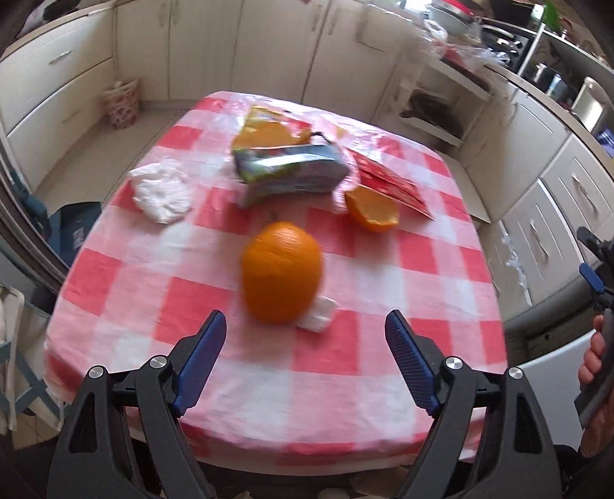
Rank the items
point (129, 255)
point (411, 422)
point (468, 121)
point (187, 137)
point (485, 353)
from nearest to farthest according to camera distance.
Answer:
point (411, 422) → point (129, 255) → point (485, 353) → point (187, 137) → point (468, 121)

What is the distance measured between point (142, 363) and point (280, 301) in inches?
4.75

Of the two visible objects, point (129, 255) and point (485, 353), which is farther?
point (485, 353)

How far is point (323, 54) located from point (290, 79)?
0.680ft

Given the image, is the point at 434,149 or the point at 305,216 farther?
the point at 434,149

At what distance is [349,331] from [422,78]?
1.187m

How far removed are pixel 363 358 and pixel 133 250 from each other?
229 millimetres

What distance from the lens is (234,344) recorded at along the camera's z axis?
0.169 m

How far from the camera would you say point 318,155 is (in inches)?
9.18

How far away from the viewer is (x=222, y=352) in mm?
163

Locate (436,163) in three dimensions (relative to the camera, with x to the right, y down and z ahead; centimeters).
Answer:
(26.6, -17.6, 42.2)

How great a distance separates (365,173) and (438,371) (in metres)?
0.227

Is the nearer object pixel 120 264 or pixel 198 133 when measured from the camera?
pixel 120 264

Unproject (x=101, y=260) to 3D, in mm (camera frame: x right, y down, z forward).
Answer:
(-194, 10, 167)

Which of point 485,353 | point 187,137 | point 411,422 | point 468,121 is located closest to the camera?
point 411,422

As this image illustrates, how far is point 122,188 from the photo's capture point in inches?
8.47

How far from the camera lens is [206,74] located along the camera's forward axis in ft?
2.970

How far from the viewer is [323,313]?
0.629 ft

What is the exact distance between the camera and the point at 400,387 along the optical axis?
174 mm

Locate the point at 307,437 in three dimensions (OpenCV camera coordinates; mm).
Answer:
(1, 138, 138)

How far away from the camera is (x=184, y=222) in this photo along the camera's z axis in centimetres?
21.7

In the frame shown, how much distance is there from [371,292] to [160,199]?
9.06 inches

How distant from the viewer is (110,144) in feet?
2.717
